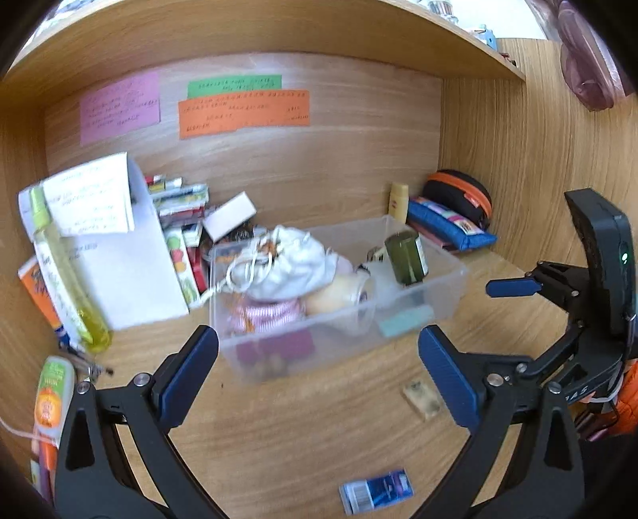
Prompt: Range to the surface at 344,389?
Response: around 7.9 inches

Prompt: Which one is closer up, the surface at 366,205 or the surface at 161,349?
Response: the surface at 161,349

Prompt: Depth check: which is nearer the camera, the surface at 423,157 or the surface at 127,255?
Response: the surface at 127,255

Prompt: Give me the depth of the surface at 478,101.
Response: around 13.3 inches

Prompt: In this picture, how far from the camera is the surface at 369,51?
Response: around 11.3 inches

